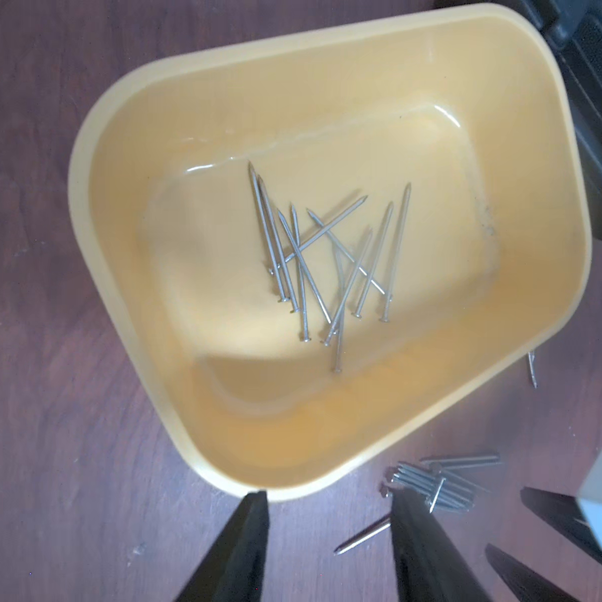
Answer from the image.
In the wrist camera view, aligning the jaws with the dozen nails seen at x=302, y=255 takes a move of 0.7 inches left and 1.0 inches up.
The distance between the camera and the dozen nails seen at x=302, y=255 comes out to 7.8 inches.
